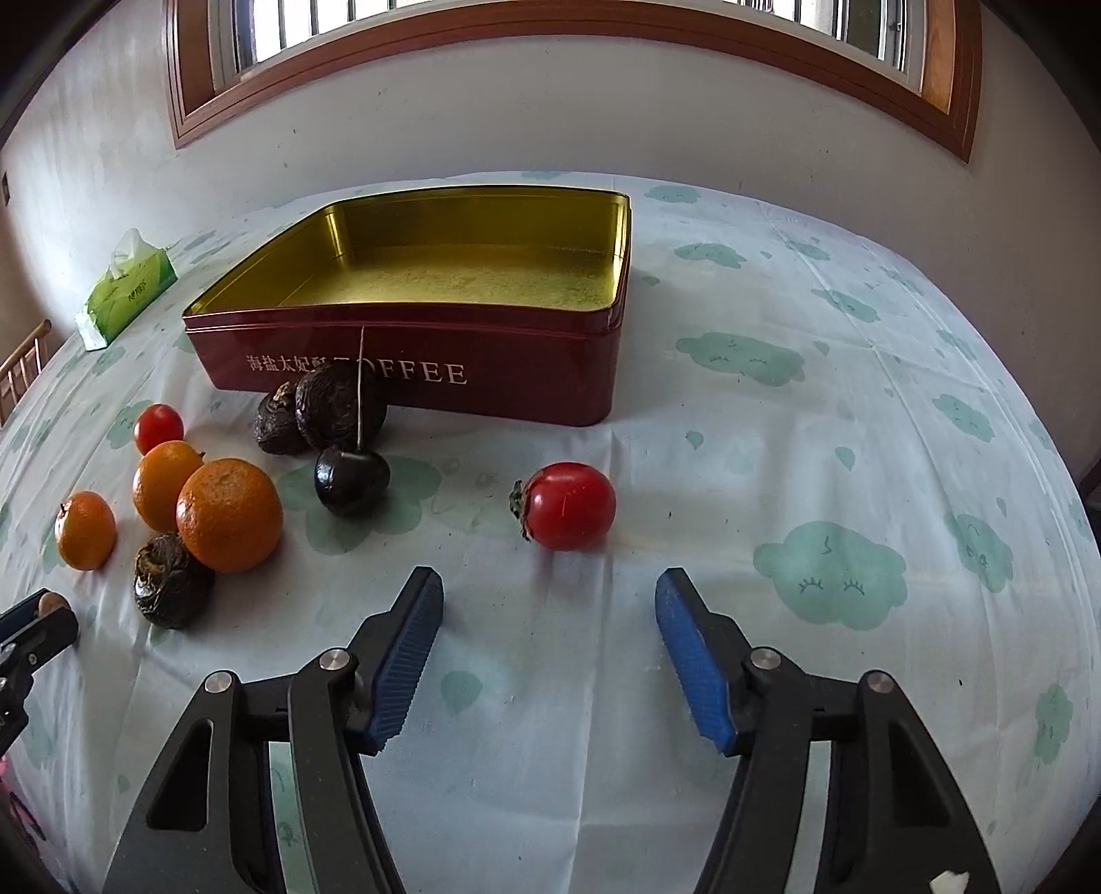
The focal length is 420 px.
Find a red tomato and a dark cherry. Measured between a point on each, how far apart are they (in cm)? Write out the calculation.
Red tomato: pixel (567, 505), depth ~ 11.9 cm
Dark cherry: pixel (351, 479), depth ~ 12.9 cm
Gap in the image plane ~ 7.1 cm
Depth gap = 12.9 - 11.9 = 1.0 cm
Total distance = sqrt(gap in the image plane**2 + depth gap**2) = sqrt(7.1**2 + 1.0**2) = 7.2 cm
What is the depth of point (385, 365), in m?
0.159
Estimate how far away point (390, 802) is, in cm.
8.2
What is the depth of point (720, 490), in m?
0.147
